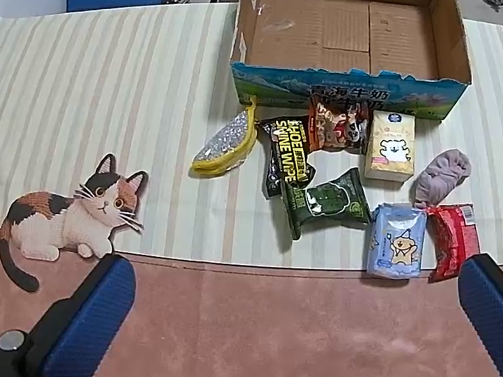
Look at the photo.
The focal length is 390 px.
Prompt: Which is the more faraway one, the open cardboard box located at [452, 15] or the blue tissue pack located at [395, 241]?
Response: the open cardboard box

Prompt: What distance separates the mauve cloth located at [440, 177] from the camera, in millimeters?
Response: 498 mm

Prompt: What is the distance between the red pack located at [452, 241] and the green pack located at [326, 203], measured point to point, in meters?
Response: 0.172 m

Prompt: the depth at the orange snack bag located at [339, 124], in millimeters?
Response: 523 mm

